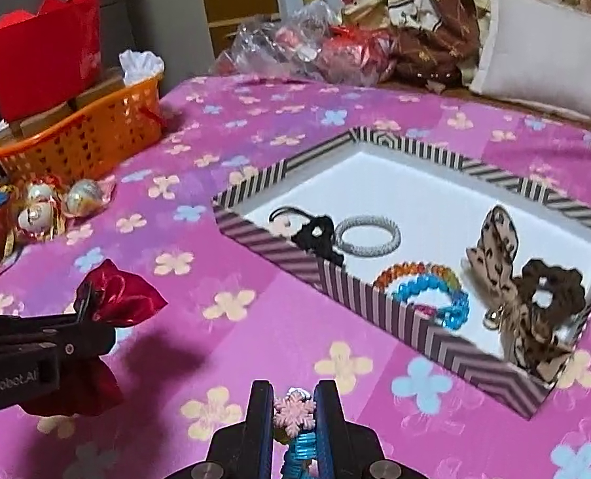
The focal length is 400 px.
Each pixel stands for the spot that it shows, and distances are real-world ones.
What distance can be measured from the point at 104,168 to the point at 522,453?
2.140 ft

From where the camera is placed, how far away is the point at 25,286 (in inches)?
14.80

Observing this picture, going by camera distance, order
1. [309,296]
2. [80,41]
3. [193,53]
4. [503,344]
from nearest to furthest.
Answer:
[503,344], [309,296], [80,41], [193,53]

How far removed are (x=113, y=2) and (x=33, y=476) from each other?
153.0 cm

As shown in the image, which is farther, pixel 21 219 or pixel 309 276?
pixel 21 219

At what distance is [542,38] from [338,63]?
51.2 centimetres

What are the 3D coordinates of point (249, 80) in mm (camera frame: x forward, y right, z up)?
(899, -106, 378)

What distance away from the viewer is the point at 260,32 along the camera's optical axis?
3.099 ft

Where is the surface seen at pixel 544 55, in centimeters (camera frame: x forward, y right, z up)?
(73.9, 57.3, 44.7)

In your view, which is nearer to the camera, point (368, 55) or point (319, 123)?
point (319, 123)

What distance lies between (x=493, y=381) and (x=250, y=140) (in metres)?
0.500

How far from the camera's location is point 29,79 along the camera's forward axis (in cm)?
46.4

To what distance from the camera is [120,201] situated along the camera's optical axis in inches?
19.40

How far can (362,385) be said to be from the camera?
0.240 m

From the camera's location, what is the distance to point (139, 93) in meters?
0.591

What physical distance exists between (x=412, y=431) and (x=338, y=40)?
97.4cm

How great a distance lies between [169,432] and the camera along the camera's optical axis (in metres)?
0.225

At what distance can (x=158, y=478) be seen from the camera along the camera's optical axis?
198mm

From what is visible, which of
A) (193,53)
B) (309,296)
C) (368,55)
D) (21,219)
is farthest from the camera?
(193,53)

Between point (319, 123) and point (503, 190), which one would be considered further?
point (319, 123)

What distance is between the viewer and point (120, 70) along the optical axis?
2.006ft

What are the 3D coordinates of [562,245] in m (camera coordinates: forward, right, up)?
(0.324, 0.254, 0.003)

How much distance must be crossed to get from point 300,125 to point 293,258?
0.371 meters
